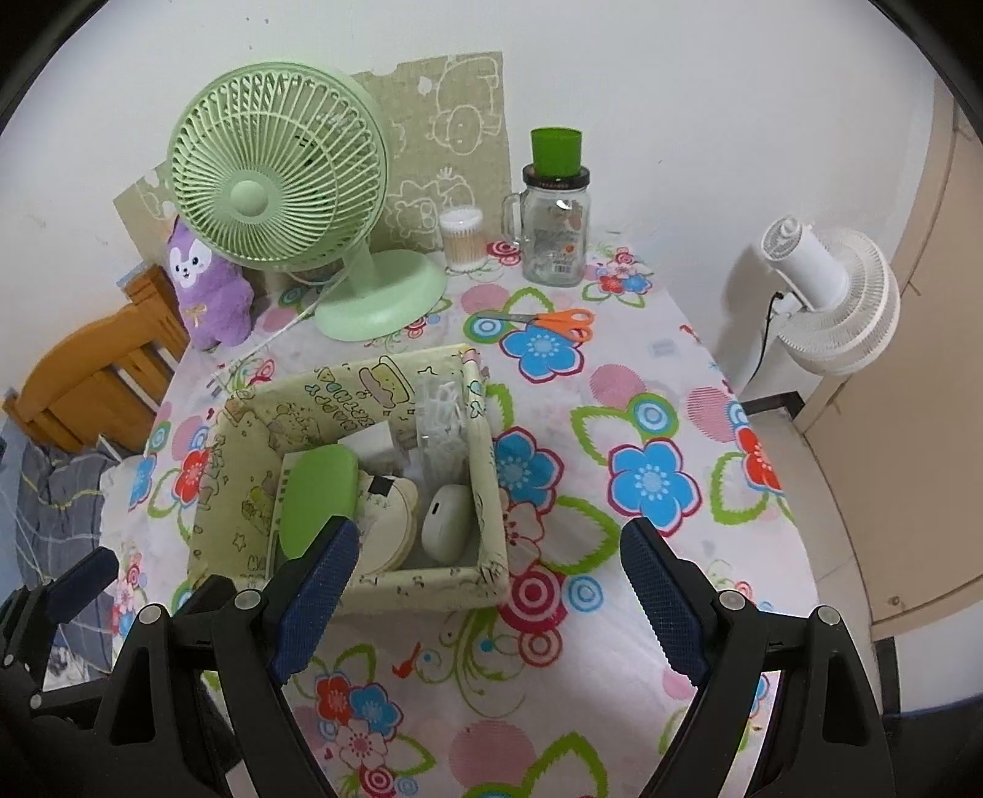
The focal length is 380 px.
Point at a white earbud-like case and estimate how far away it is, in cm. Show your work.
Position in the image: (446, 522)
Opposite edges: (426, 515), (470, 532)
Apparent size = √((470 − 426)² + (532 − 515)²) = 47 px
True size ≈ 3.1 cm
Distance from the camera = focal length × true size / apparent size = 380 × 3.1 / 47 = 25.1 cm
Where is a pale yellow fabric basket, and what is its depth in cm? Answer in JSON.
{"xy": [485, 472], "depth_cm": 19.6}
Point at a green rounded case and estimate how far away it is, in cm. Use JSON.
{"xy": [319, 496], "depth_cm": 24.7}
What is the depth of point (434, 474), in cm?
24.2
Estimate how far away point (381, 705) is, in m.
0.203
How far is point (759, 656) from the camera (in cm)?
5.0
